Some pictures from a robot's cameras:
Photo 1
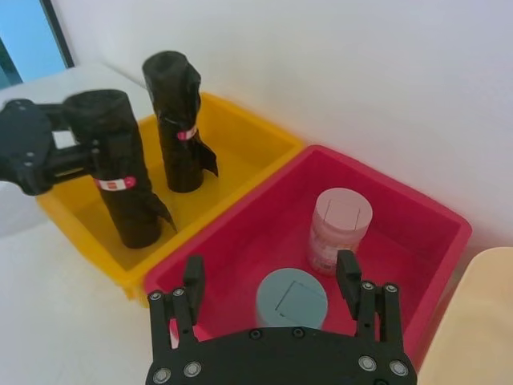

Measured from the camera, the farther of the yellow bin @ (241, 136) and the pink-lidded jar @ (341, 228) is the yellow bin.
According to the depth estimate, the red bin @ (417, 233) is 0.318 meters from the camera.
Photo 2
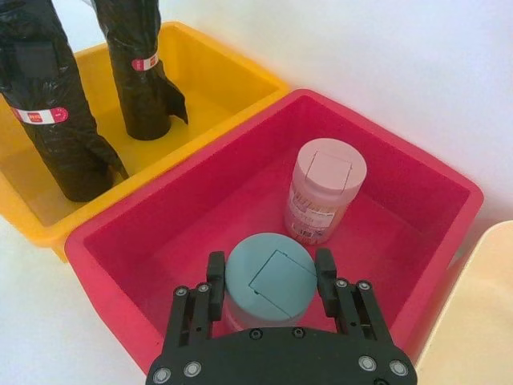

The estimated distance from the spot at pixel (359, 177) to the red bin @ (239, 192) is 0.118 meters.
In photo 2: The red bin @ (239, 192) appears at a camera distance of 0.294 meters.
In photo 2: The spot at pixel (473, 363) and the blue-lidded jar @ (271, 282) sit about 0.192 meters from each other.
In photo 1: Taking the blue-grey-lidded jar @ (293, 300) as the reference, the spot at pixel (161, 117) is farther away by 0.099 meters.
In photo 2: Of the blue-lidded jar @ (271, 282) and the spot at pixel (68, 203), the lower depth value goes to the blue-lidded jar @ (271, 282).
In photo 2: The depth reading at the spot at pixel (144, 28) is 0.237 meters.
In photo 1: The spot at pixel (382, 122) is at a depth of 0.308 meters.
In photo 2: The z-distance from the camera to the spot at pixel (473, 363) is 0.225 meters.
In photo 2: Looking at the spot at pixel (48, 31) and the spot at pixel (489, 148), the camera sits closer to the spot at pixel (48, 31).
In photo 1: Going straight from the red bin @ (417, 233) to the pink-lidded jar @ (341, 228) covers 0.109 meters.
